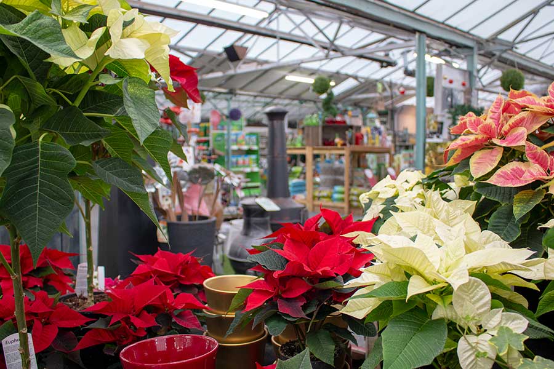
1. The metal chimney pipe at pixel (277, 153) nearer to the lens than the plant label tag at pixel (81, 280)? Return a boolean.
false
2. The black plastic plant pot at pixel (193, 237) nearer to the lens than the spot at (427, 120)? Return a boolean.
true
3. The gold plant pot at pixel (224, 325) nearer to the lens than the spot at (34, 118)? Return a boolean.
false
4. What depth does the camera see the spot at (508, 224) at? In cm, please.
roughly 183.5cm
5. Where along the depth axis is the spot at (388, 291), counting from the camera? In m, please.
roughly 1.600m
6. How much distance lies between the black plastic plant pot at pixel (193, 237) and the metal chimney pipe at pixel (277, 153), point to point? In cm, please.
roughly 145.8cm
